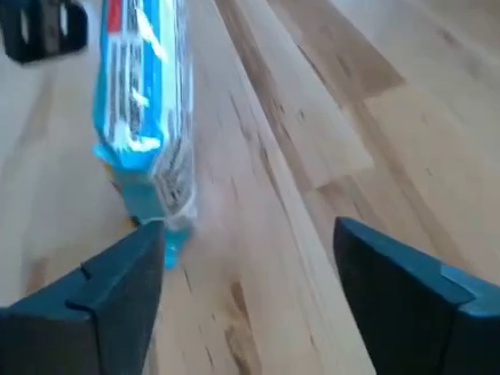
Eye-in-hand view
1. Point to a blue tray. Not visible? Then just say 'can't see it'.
can't see it
